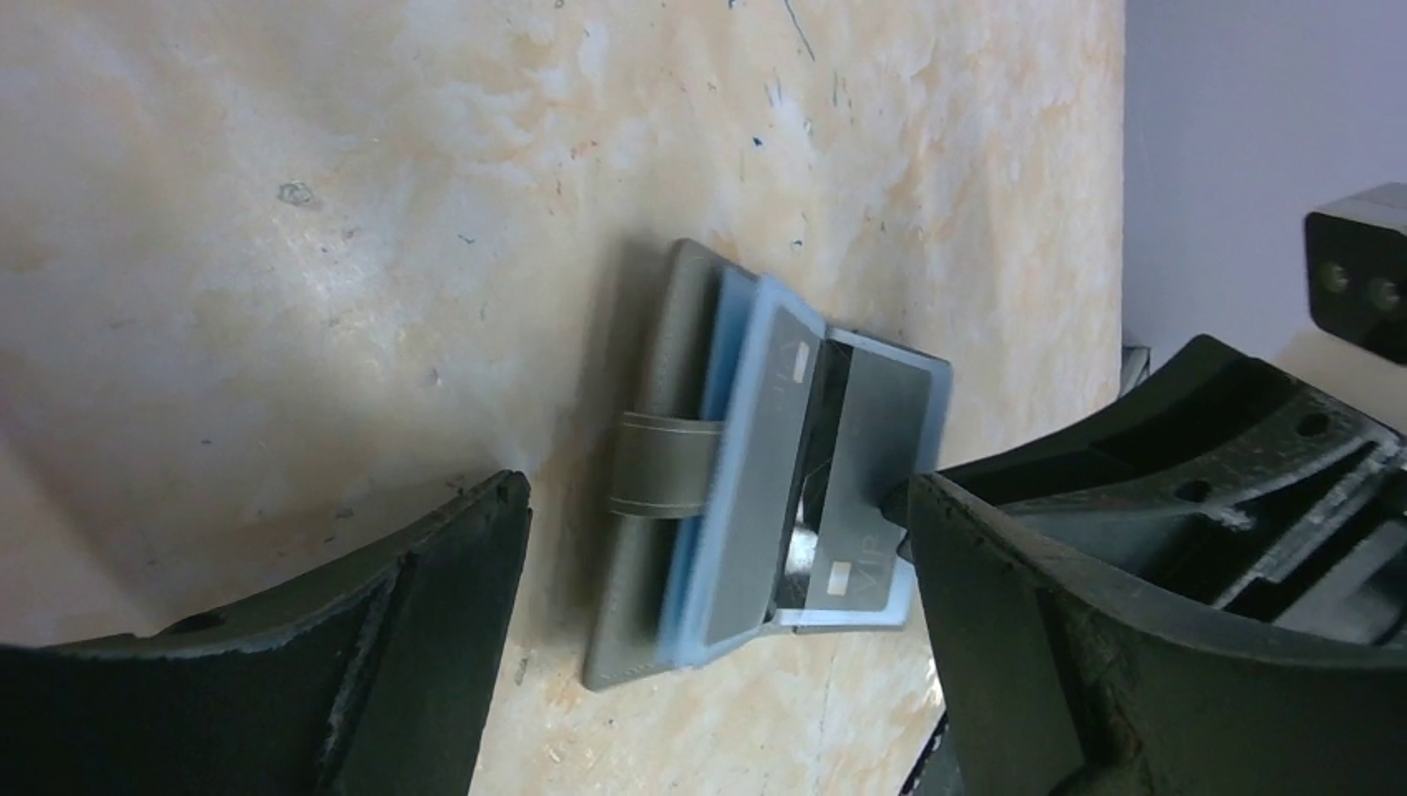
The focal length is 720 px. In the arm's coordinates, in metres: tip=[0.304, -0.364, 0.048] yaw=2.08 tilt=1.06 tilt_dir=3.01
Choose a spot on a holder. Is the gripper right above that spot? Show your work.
Holder: at (667, 466)
Spot straight below the gripper: (663, 480)
Error right in the picture ≈ 0.001 m
Error up in the picture ≈ 0.003 m
Picture right, in the arm's axes = (cos(yaw), sin(yaw)) = (cos(2.08), sin(2.08)) = (-0.487, 0.873)
Picture up, in the arm's axes = (-sin(yaw), cos(yaw)) = (-0.873, -0.487)
Move = error right × picture right + error up × picture up = 0.001 × (-0.487, 0.873) + 0.003 × (-0.873, -0.487) = (-0.003, -0.001) m
New position = tip + move = (0.304, -0.364) + (-0.003, -0.001) = (0.301, -0.365) m
Distance to move = √((-0.003)² + (-0.001)²) = 0.003 m
Lined up (within 0.02 m)? 0.003 < 0.02, so yes
